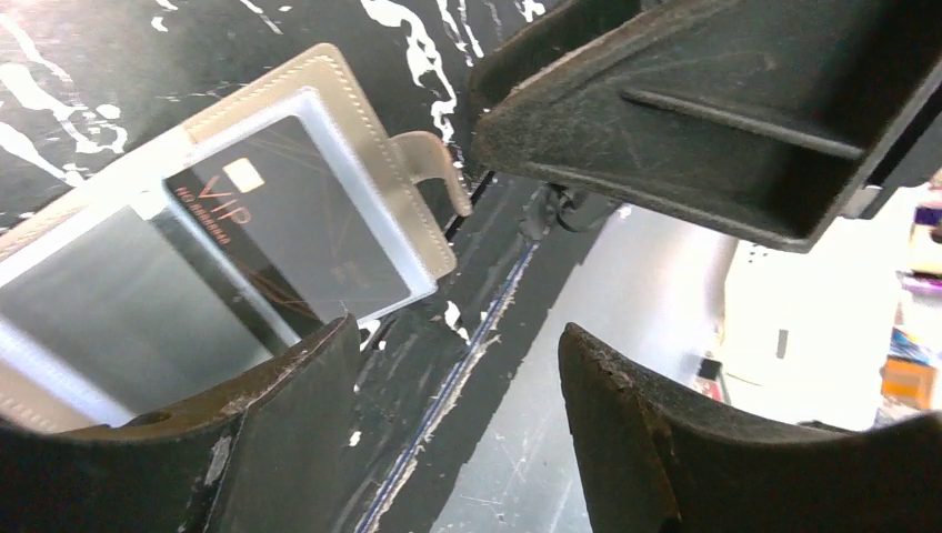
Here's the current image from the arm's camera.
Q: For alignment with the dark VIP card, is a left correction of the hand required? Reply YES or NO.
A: YES.
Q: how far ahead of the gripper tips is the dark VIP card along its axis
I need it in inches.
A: 2.0
